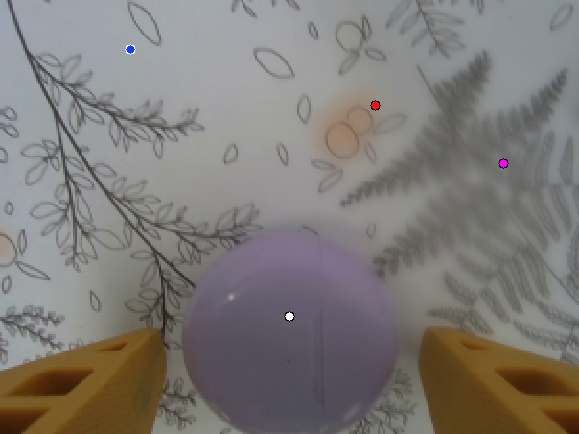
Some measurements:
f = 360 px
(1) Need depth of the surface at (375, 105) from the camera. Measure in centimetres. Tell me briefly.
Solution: From the lens, the surface at (375, 105) is about 8.7cm away.
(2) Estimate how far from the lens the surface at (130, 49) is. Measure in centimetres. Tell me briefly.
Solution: Along the camera's viewing axis, the surface at (130, 49) is 8.6cm out.
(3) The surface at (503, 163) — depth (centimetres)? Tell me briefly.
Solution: Looking through the camera, the surface at (503, 163) is about 8.8cm away.
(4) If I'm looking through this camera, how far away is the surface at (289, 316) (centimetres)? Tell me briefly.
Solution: The distance from the camera to the surface at (289, 316) is 7.8cm.
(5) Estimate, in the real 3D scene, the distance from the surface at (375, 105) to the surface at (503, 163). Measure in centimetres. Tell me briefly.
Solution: Between the surface at (375, 105) and the surface at (503, 163), the distance is 3.6cm.
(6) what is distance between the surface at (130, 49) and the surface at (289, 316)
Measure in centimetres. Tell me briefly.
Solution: Measured in 3D, the distance from the surface at (130, 49) to the surface at (289, 316) is 7.4cm.
